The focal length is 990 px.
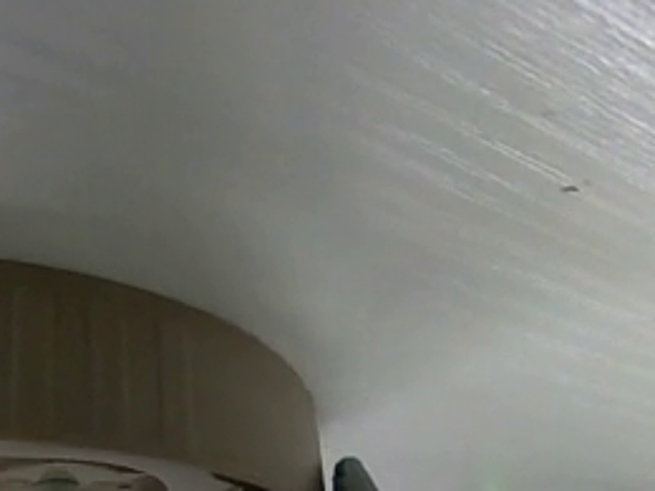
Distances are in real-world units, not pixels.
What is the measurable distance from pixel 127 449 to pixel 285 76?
0.042 metres

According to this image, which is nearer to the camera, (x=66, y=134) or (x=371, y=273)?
(x=66, y=134)

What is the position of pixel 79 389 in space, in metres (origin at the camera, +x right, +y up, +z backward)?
(-0.025, -0.014, -0.096)

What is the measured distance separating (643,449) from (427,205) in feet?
0.334

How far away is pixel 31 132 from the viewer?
78 mm

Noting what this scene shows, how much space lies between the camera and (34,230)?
0.298 ft

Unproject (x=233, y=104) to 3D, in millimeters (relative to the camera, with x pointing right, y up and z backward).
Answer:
(-7, 11, -78)

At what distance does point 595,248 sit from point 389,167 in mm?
30

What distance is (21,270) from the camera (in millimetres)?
97

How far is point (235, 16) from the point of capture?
7.0 centimetres

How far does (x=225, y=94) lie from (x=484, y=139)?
2.3cm

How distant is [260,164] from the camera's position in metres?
0.086

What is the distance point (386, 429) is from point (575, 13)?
9.0 cm

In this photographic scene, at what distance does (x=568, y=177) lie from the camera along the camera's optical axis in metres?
0.093

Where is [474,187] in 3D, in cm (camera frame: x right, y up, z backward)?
(1.4, 0.5, -9.3)

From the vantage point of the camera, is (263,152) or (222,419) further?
(222,419)

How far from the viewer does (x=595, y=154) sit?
0.090 m

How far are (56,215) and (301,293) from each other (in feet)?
0.097

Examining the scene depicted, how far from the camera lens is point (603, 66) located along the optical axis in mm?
80

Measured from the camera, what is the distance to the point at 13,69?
7.2 cm

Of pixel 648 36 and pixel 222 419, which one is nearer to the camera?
pixel 648 36
